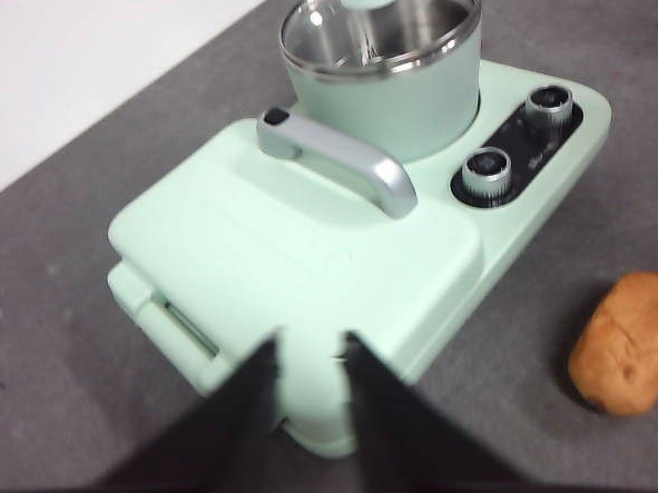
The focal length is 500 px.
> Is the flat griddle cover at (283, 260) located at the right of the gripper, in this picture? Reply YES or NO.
NO
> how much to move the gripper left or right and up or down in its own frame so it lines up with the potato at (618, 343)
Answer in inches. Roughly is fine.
7 inches to the right, 4 inches down
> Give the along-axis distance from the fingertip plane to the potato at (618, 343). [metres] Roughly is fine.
0.14 metres
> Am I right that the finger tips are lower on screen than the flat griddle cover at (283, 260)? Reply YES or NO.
YES
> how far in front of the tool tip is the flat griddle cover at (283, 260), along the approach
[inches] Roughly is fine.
8 inches
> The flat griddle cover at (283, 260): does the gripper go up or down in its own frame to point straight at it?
down
